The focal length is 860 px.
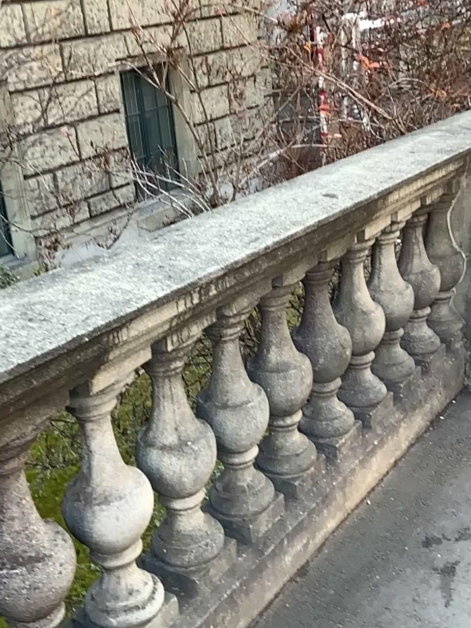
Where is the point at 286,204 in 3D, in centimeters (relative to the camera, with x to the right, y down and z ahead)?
(14, -30, 235)

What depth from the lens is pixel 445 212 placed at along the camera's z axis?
3428 millimetres

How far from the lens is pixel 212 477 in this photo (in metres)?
2.38

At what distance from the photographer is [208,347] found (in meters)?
2.19

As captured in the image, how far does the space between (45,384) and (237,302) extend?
2.37 feet

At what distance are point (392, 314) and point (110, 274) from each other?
1.58 metres

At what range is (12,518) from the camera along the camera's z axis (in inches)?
66.4

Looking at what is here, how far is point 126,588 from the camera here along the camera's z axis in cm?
203

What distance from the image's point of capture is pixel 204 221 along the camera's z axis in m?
2.21

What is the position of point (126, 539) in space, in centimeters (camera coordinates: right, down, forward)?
(-25, 52, 200)

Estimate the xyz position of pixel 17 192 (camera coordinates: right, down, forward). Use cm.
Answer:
(-55, -31, 217)

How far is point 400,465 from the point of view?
122 inches

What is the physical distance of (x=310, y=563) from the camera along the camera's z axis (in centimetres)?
258

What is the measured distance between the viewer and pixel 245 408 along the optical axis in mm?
2397
